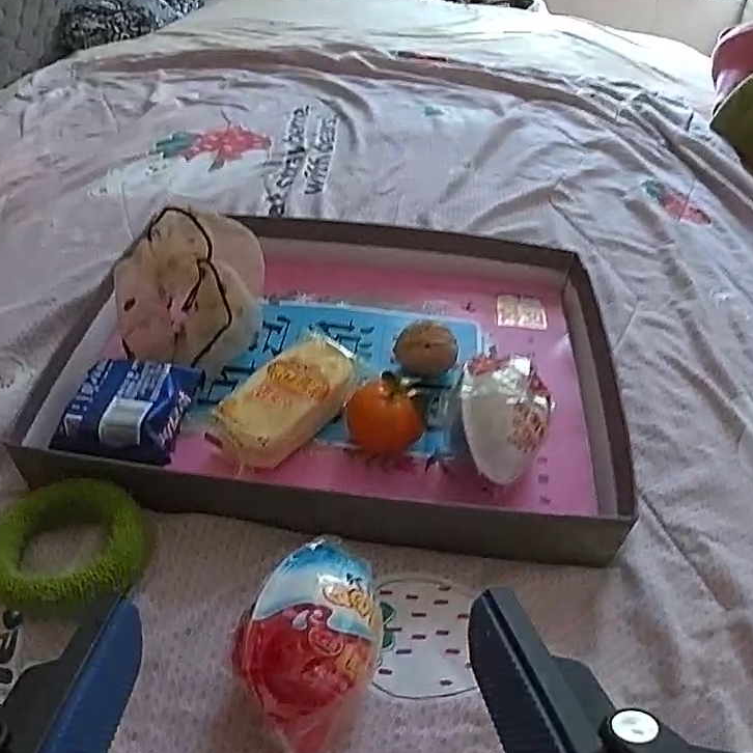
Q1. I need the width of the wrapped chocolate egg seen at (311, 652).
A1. 4.6 cm

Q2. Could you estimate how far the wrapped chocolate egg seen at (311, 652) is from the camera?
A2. 18.9 cm

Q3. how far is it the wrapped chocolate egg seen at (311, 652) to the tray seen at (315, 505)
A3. 9.1 cm

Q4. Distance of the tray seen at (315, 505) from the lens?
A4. 27.1 cm

